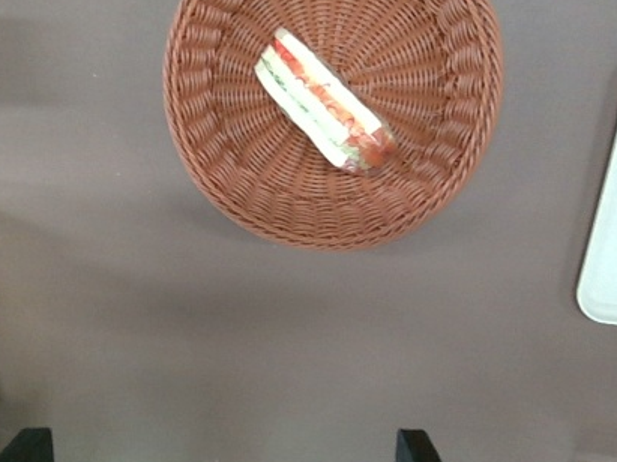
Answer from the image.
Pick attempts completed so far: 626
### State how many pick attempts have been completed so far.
626 pick attempts

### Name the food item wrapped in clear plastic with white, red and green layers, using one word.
Sandwich

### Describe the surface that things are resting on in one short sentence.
Things are resting on a plain, smooth grey surface.

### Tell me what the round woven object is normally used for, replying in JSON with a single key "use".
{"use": "holding or serving food and other small items"}

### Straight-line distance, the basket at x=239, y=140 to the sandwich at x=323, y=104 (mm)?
126 millimetres

